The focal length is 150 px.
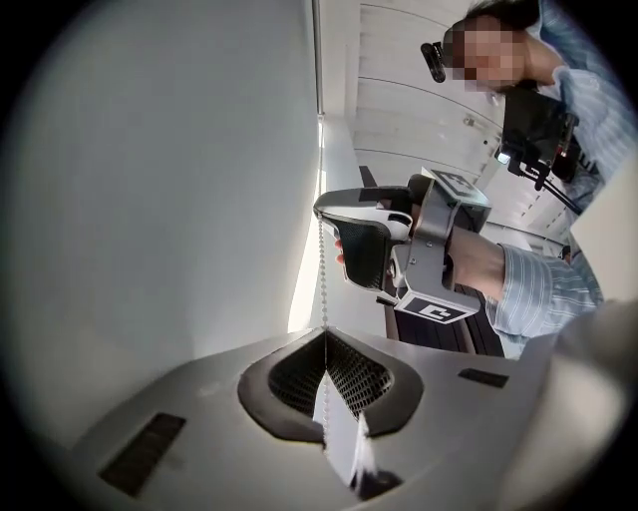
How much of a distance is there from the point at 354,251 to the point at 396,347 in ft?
0.35

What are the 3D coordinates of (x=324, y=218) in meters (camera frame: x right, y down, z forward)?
(0.003, -0.043, 0.172)

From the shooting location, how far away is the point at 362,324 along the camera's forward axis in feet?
0.68

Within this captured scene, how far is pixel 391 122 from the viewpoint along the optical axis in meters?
1.15

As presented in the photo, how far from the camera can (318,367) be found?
0.09m

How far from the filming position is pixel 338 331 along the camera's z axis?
0.09m

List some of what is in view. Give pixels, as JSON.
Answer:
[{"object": "bead chain", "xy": [321, 268]}]

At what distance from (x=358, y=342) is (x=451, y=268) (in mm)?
96

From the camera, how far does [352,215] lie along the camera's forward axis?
148 millimetres

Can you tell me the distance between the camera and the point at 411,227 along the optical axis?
125 millimetres

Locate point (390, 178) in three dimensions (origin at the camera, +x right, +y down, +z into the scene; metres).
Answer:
(0.852, -0.956, 1.667)

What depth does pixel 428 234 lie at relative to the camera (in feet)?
0.34

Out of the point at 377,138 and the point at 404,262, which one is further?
the point at 377,138

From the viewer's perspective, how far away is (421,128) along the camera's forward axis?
1.13 meters

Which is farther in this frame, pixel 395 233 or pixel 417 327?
pixel 417 327

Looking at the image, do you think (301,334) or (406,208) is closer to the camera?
(301,334)

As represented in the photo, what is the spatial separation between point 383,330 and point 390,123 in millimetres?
1844

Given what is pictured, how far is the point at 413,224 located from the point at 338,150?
59.6 cm
